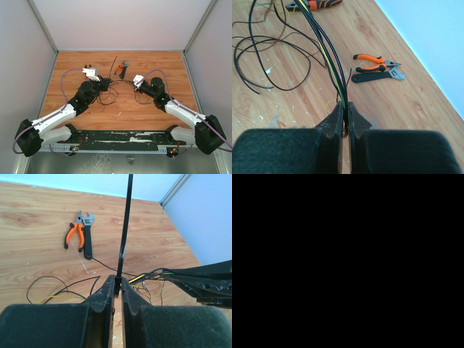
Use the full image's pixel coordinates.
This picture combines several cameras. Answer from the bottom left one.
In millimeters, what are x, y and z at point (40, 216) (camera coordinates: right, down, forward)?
(-233, -135, 418)

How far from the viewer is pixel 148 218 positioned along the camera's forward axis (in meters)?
0.676

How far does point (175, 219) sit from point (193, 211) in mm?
103

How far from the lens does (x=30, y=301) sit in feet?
0.979

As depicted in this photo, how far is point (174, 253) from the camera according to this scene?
61.8 cm

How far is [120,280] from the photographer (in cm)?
13.9

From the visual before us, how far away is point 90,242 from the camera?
44.1cm

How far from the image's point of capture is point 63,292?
1.106 ft

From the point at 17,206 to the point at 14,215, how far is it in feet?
0.121

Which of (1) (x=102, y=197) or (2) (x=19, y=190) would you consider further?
(1) (x=102, y=197)

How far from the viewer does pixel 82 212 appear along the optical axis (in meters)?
0.504

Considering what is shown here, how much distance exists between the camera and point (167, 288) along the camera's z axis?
1.607 ft

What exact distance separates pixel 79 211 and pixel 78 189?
0.422ft

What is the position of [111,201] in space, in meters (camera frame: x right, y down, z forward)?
(-0.031, -0.264, 0.614)

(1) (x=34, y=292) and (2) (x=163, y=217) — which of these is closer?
(1) (x=34, y=292)

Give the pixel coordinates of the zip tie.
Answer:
[124,229]

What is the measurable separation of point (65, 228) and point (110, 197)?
29.7 cm
